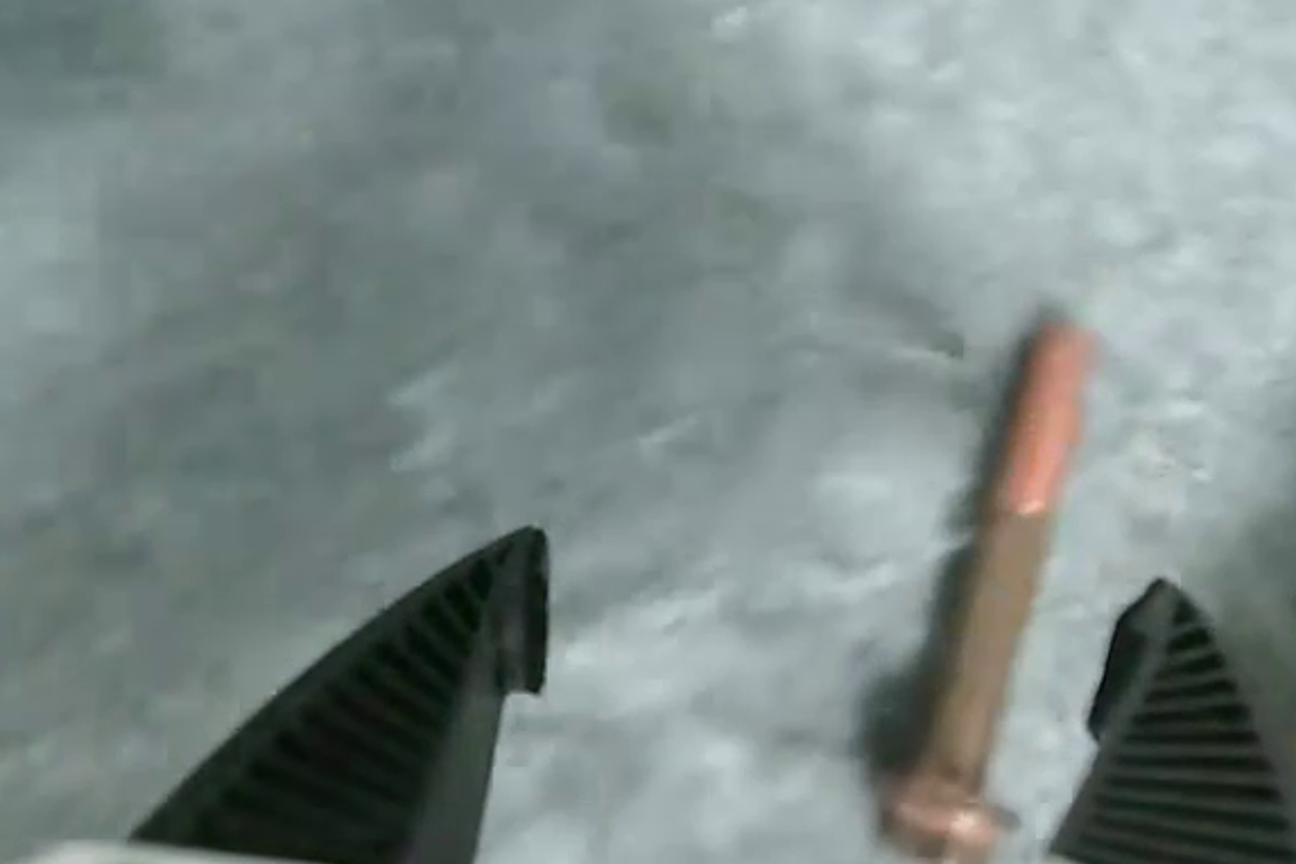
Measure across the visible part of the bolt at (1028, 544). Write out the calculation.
Real size ≈ 7.7 cm
Edge pixels: (928, 862), (1089, 354)
Size in pixels = √((1089 - 928)² + (862 - 354)²) = 533 px
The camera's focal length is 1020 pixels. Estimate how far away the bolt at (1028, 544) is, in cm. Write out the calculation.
Depth = focal length · real size / size in pixels = 1020 · 7.7 / 533 = 14.7 cm
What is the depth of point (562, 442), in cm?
14.7
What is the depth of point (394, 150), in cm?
14.8
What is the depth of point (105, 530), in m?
0.140
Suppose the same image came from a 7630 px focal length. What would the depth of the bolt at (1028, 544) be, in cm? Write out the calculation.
Depth = focal length · real size / size in pixels = 7630 · 7.7 / 533 = 110.2 cm
